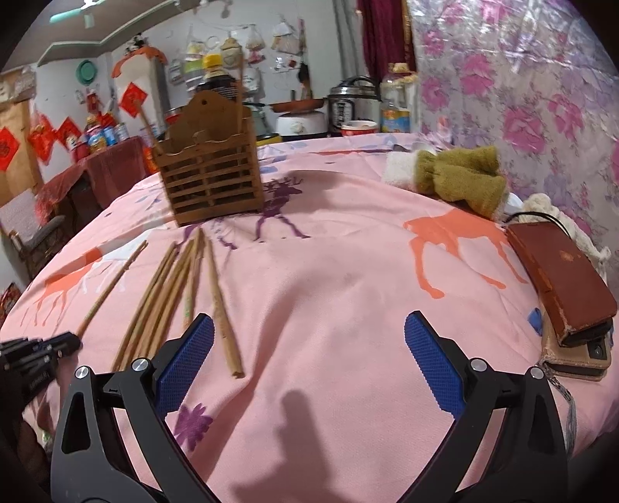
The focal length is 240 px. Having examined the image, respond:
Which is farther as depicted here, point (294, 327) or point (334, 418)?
point (294, 327)

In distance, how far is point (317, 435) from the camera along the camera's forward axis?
0.323 feet

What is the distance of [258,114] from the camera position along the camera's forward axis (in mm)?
887

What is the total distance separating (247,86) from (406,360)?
256.1cm

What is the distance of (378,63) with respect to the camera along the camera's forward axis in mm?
836

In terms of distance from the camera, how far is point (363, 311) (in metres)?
0.169

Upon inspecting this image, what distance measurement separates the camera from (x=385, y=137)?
63.6 cm

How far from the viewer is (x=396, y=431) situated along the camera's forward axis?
0.093 m

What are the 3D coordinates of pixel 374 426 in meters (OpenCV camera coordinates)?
(0.035, 0.097, 0.099)

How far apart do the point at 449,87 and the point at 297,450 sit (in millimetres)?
732

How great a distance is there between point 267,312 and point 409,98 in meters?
0.841

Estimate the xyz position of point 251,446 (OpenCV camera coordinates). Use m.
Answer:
(-0.032, 0.109, 0.093)

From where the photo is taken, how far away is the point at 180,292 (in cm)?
20.9

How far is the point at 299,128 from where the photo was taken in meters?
0.864

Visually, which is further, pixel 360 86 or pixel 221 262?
pixel 360 86

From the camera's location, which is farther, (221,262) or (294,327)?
(221,262)

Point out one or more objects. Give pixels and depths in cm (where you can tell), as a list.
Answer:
- holder (211, 182): 30.5 cm
- brown wallet (561, 278)

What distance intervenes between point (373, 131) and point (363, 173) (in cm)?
37.1
